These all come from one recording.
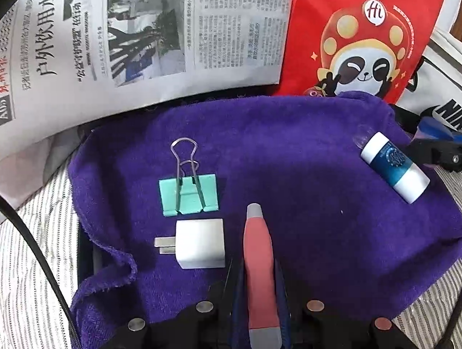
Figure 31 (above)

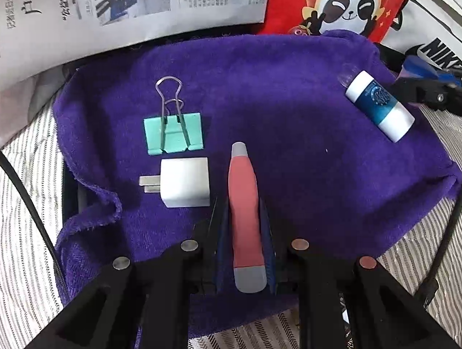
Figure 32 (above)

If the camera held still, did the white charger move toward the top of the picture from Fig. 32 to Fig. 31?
no
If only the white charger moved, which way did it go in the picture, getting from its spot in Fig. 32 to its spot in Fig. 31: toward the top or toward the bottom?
toward the bottom
